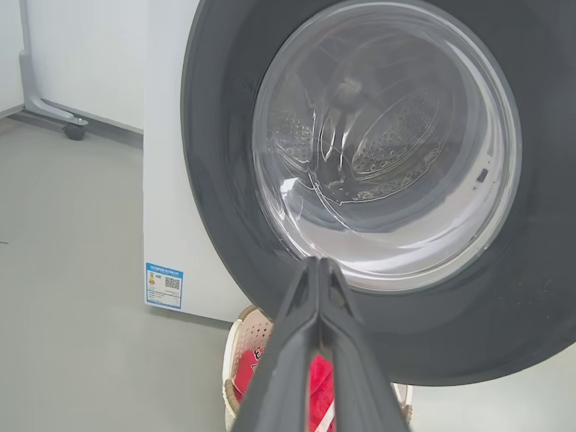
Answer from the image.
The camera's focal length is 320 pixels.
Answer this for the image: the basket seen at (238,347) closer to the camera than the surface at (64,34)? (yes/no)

yes

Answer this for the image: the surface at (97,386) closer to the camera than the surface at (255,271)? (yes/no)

no

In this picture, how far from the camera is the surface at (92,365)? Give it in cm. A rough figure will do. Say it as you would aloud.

forty-nine centimetres

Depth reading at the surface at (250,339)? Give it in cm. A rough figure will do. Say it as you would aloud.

fifty centimetres

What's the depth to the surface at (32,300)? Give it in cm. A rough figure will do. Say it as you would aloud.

fifty-two centimetres

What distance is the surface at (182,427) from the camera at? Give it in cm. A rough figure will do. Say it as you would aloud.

forty-seven centimetres

